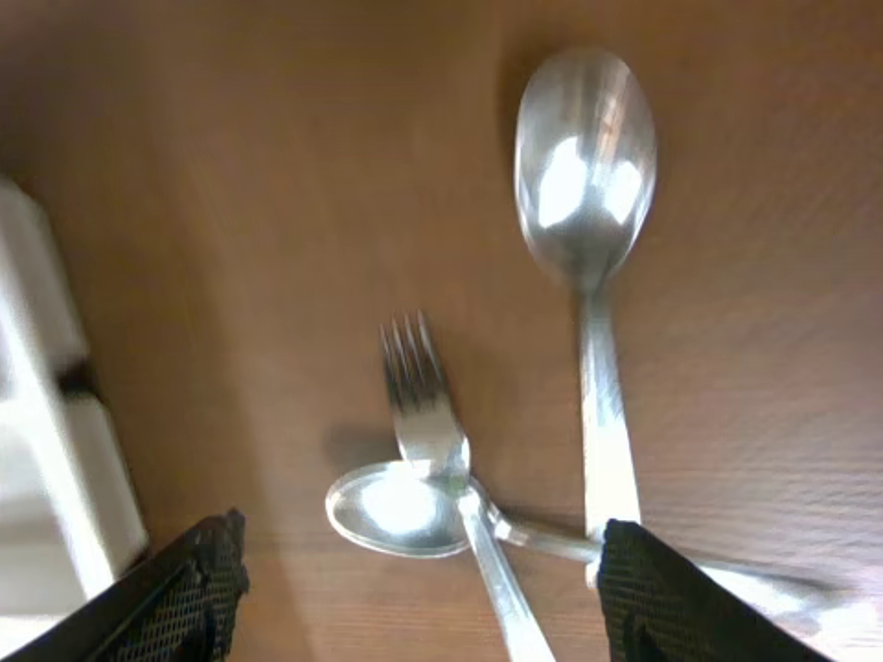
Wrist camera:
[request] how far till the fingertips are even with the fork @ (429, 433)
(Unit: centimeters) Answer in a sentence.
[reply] The fork @ (429, 433) lies ahead of the gripper tips, along the gripper axis, by 13.3 cm.
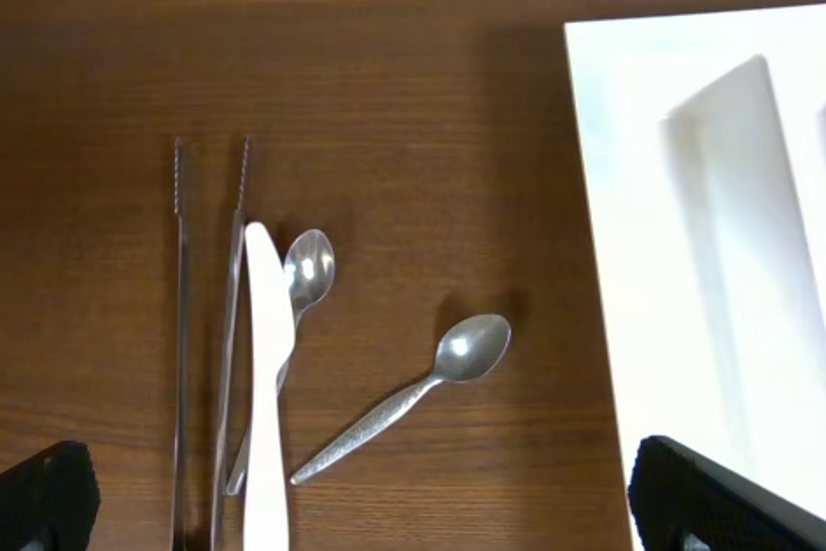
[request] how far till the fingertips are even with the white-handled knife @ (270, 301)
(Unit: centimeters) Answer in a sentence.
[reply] The white-handled knife @ (270, 301) lies ahead of the gripper tips, along the gripper axis, by 19.2 cm.
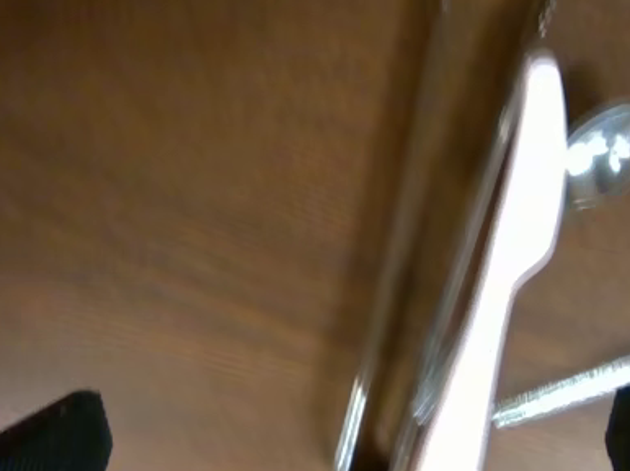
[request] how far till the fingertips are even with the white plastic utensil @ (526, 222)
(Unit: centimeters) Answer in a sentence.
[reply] The white plastic utensil @ (526, 222) lies ahead of the gripper tips, along the gripper axis, by 10.8 cm.
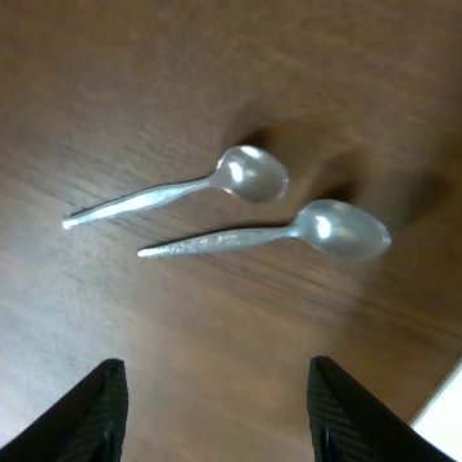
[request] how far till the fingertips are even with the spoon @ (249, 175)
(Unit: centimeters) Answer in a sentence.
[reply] The spoon @ (249, 175) lies ahead of the gripper tips, along the gripper axis, by 10.9 cm.
